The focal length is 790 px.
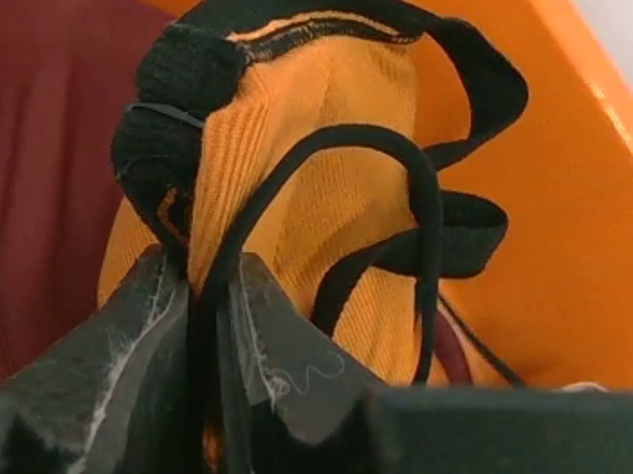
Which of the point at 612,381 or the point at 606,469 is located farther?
the point at 612,381

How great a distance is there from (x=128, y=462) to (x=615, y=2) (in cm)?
27.1

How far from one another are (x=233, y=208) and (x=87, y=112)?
0.387 feet

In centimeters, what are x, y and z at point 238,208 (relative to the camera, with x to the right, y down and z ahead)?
(-1.3, -0.5, 12.6)

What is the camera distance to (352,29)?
0.524 ft

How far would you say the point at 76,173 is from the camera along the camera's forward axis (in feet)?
0.73

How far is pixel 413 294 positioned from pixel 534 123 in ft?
0.39

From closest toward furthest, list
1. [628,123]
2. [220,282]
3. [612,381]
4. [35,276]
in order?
[220,282] → [35,276] → [628,123] → [612,381]

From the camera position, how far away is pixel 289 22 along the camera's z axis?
0.478 ft

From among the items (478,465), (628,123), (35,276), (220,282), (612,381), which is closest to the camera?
(478,465)

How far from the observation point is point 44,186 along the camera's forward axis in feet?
0.70

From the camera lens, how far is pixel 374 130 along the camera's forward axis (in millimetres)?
160

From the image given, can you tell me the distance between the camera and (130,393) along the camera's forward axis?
0.254 feet

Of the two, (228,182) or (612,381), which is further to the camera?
(612,381)

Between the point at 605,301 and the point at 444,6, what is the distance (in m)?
0.12

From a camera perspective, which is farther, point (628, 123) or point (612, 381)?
point (612, 381)

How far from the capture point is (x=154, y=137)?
12.7cm

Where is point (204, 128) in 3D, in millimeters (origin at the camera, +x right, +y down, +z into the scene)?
(-18, -17, 124)

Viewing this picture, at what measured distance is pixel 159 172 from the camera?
128 mm

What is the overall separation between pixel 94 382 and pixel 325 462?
44 mm

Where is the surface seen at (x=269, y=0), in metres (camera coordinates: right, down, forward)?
(-0.009, -0.045, 0.147)

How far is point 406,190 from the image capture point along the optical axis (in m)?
0.18
